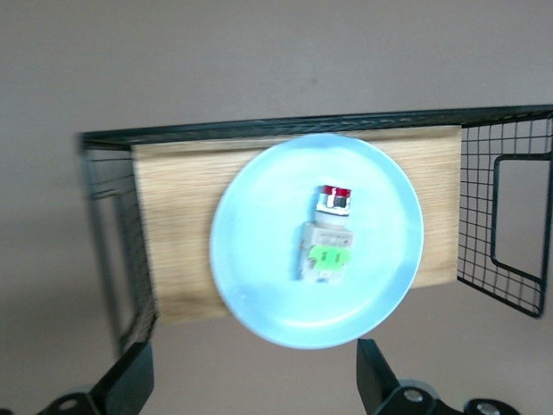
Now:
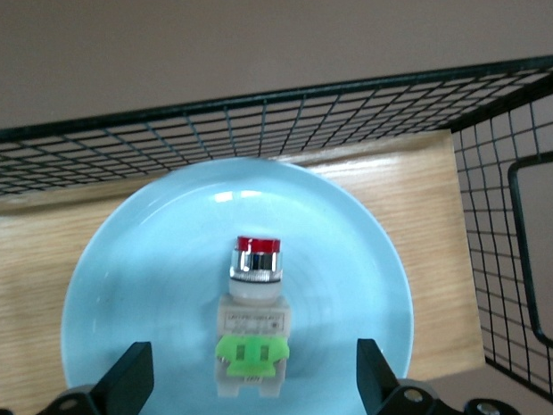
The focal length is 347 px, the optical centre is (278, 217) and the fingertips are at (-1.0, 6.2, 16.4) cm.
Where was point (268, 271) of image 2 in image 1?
[343, 208]
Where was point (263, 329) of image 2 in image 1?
[339, 244]
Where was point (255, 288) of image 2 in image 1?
[334, 218]
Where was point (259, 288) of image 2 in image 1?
[336, 218]
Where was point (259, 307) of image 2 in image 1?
[337, 230]
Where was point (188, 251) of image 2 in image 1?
[287, 191]
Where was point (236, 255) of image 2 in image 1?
[323, 197]
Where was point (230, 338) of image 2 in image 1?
[319, 247]
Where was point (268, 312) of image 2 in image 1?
[343, 234]
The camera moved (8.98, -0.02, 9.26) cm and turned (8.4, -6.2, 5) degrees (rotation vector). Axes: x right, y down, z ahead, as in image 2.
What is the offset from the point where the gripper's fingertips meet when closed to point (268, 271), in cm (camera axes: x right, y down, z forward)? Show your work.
Match in image 1: (343, 208)
Lens distortion: small
With the camera's turn undone = (343, 208) rotated by (-8.4, 6.2, -5) degrees = (385, 252)
Disparity in x = 385 - 268 = 117 px
Pixels from centre = 385 - 278 = 107 px
Depth = (focal length * move right - pixels from centre * move ahead) / disparity = (347 * 8.98 - 107 * 9.26) / 117 = (3116.06 - 990.82) / 117 = 2125.24 / 117 = 18.2 cm
Right of the camera = (x - centre x) * depth / focal length = (268 - 278) * 18.2 / 347 = -0.5 cm
Down from the camera = (y - centre y) * depth / focal length = (271 - 217) * 18.2 / 347 = 2.8 cm
Offset = (right, down, depth) - fingertips = (-0.5, 2.8, 18.2) - (-1.0, 6.2, 16.4) = (0.5, -3.4, 1.8) cm
Between the fingers? no
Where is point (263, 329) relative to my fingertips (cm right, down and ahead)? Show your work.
Match in image 1: (339, 244)
Lens distortion: small
With the camera's turn undone = (339, 244) rotated by (-8.4, 6.2, -5) degrees = (385, 290)
Disparity in x = 385 - 263 = 122 px
Pixels from centre = 385 - 278 = 107 px
Depth = (focal length * move right - pixels from centre * move ahead) / disparity = (347 * 8.98 - 107 * 9.26) / 122 = (3116.06 - 990.82) / 122 = 2125.24 / 122 = 17.4 cm
Right of the camera = (x - centre x) * depth / focal length = (263 - 278) * 17.4 / 347 = -0.8 cm
Down from the camera = (y - centre y) * depth / focal length = (329 - 217) * 17.4 / 347 = 5.6 cm
Offset = (right, down, depth) - fingertips = (-0.8, 5.6, 17.4) - (-1.0, 6.2, 16.4) = (0.2, -0.6, 1.0) cm
Between the fingers? maybe
